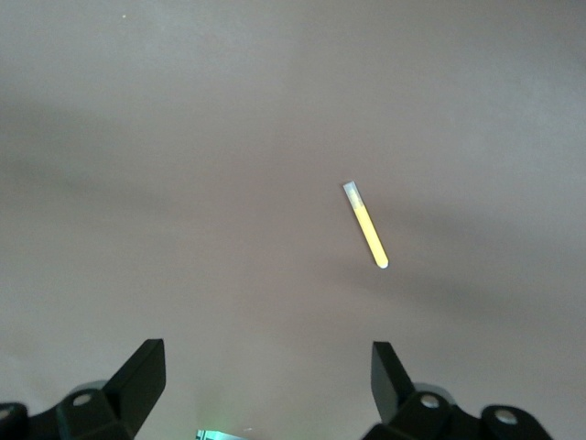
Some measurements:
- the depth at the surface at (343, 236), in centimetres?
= 50.0
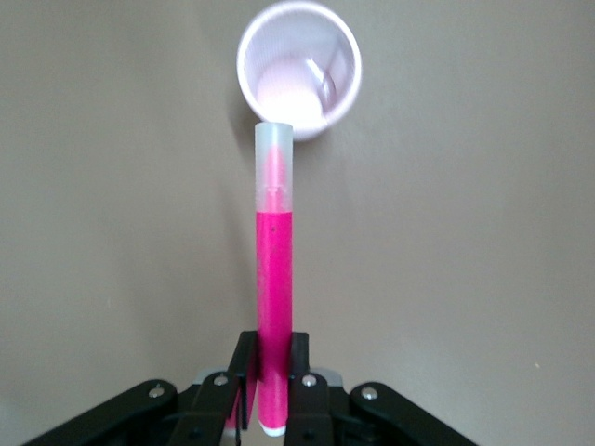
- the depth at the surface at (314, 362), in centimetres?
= 38.9
